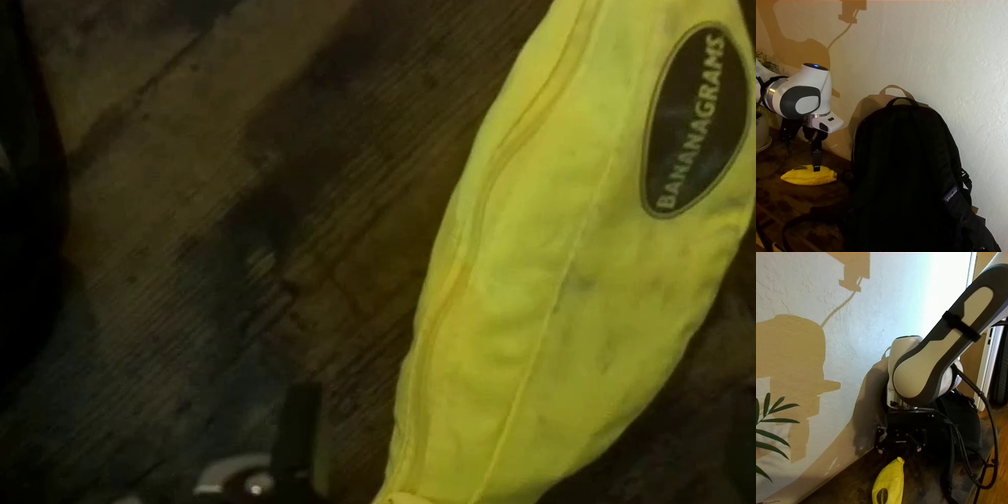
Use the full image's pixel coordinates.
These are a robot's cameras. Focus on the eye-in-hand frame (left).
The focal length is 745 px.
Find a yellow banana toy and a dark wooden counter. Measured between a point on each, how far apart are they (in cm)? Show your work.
Yellow banana toy: at (580, 290), depth ≈ 21.0 cm
Dark wooden counter: at (194, 219), depth ≈ 25.2 cm
Gap in the image plane ≈ 12.3 cm
Depth gap = 25.2 − 21.0 = 4.2 cm
Distance = √(gap in the image plane² + depth gap²) = √(12.3² + 4.2²) = 13.0 cm
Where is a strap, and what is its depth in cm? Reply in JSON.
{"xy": [3, 96], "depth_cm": 23.3}
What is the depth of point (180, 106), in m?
0.24
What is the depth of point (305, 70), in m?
0.24
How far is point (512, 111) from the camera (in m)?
0.22
